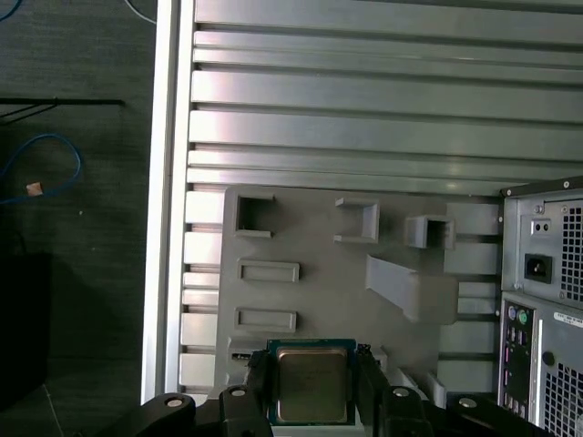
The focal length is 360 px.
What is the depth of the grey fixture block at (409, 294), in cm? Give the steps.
True size ≈ 2.8 cm
Edges: (404, 314), (416, 270)
Size in pixels = √((416 - 404)² + (314 - 270)²) = 46 px
Distance = focal length · true size / size in pixels = 360 · 2.8 / 46 = 21.9 cm
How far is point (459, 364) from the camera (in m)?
0.36
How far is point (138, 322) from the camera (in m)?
1.18
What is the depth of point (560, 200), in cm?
30.0
